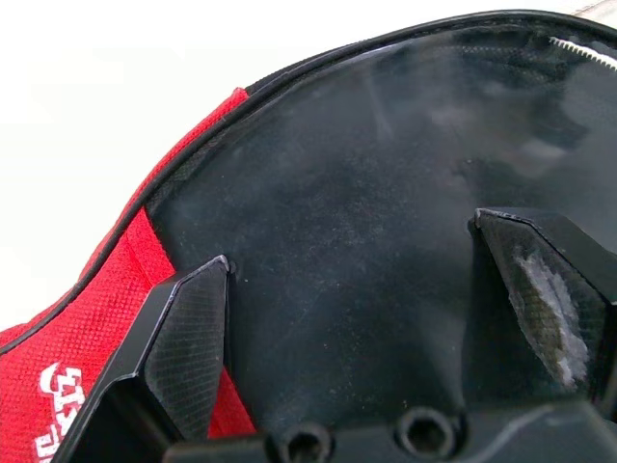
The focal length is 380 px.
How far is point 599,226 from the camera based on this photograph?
0.316 feet

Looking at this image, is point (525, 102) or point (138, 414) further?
point (525, 102)

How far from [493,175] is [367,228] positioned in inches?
1.54

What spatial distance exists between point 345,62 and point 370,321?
7.8cm

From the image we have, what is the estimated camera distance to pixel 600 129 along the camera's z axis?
10.7cm

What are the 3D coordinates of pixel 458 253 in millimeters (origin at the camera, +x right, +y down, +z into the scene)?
(40, 6, 97)

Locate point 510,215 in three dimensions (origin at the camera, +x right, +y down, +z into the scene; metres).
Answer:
(0.045, -0.003, 0.081)

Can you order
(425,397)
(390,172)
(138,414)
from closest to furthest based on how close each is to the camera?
(138,414), (425,397), (390,172)

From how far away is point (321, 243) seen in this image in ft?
0.341

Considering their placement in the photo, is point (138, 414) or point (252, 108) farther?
point (252, 108)

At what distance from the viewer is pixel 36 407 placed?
8.8 cm

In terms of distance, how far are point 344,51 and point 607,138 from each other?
80 millimetres

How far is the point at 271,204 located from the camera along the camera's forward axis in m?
0.109

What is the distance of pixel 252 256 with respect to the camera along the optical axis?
0.103 meters

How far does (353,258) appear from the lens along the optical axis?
0.102 m

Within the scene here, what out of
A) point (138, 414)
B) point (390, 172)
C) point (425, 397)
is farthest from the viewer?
point (390, 172)

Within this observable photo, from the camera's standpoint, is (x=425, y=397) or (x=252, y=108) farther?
(x=252, y=108)

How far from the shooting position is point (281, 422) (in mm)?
84

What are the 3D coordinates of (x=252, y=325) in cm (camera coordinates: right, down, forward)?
(-1.3, 2.3, 9.4)

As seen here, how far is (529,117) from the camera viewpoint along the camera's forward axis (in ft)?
0.371

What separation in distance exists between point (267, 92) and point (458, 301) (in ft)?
0.257

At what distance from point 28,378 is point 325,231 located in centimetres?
8.2
